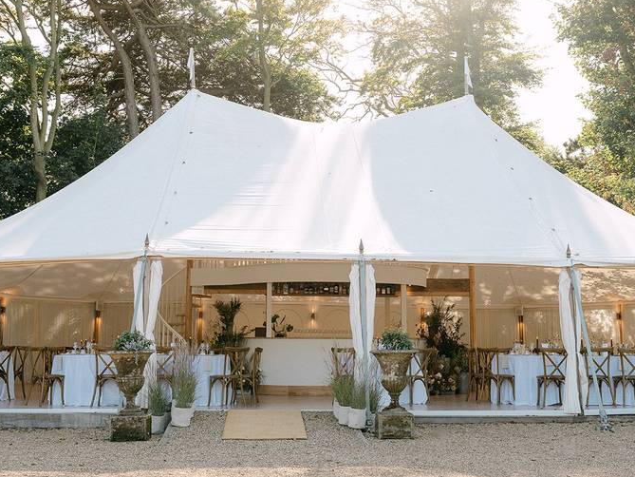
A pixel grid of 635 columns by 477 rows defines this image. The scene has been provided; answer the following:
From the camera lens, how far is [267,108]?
68.2ft

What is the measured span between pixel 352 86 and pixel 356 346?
47.1 ft

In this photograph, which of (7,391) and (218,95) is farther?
(218,95)

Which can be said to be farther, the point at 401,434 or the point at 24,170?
the point at 24,170

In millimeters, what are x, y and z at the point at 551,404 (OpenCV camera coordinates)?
(2964, 2094, 10590)

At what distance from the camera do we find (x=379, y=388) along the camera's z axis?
8.90 m

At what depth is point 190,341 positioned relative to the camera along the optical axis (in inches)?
440

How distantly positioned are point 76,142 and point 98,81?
209 cm

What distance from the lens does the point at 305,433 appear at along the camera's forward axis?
8.43 m

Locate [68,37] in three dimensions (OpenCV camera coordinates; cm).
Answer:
(-616, -498, 2067)

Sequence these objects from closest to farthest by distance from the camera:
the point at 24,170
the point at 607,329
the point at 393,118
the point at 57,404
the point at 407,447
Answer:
the point at 407,447 → the point at 57,404 → the point at 393,118 → the point at 607,329 → the point at 24,170

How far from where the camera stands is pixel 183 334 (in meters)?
12.8

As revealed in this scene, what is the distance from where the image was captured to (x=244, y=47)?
66.1 feet

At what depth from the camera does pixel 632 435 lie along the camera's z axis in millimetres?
8457

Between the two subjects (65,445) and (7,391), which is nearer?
(65,445)

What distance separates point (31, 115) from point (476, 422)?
44.6ft

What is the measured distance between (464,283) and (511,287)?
5.72 ft

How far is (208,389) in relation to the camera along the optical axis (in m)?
10.2

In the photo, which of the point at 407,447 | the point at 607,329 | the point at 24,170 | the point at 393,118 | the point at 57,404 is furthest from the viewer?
the point at 24,170

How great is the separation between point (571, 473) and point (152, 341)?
14.8 ft

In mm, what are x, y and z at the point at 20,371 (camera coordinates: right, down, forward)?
(-4356, 1941, 12264)

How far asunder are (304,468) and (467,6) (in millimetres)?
16229

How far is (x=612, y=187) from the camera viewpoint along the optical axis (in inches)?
730
